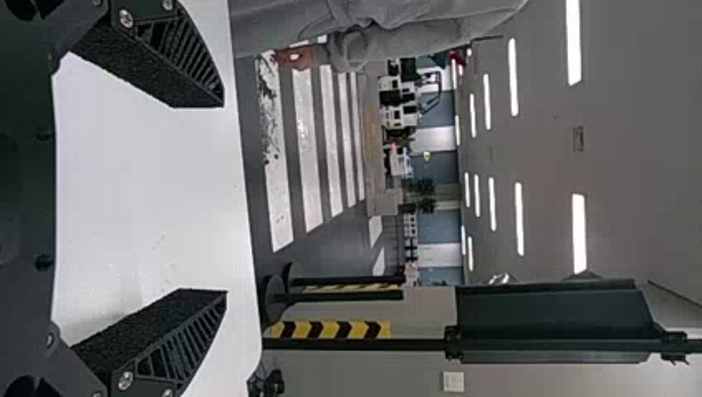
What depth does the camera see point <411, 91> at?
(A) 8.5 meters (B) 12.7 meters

(A) 8.5 meters

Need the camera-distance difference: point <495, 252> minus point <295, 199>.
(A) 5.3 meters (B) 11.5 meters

(A) 5.3 meters

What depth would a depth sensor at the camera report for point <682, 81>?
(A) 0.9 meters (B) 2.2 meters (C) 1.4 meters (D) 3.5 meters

(B) 2.2 meters

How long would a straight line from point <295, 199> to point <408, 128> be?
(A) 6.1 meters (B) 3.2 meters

(A) 6.1 meters

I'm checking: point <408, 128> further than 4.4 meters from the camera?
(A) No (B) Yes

(B) Yes

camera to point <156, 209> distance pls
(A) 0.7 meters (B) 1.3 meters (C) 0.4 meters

(C) 0.4 meters

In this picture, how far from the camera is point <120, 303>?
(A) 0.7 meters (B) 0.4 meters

(B) 0.4 meters

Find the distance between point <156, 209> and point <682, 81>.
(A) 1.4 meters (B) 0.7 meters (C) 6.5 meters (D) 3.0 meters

(D) 3.0 meters

